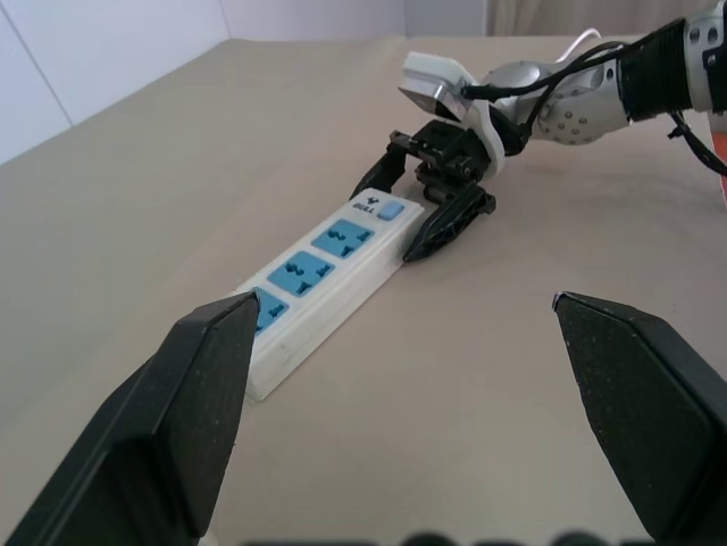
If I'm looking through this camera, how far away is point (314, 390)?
26.0 centimeters
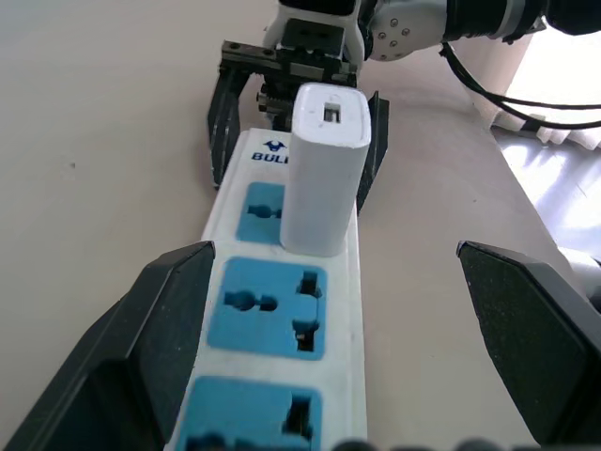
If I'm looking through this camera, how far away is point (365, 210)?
19.8 centimeters
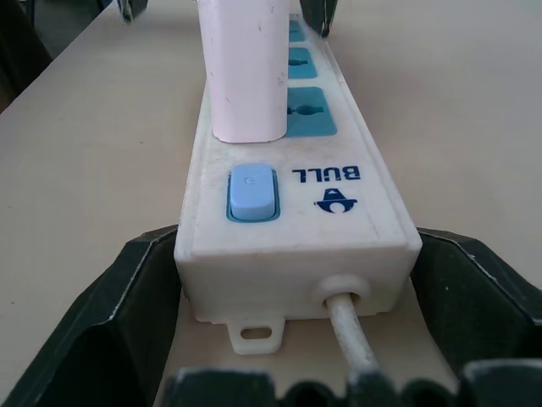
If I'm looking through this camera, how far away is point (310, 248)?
7.3 centimeters
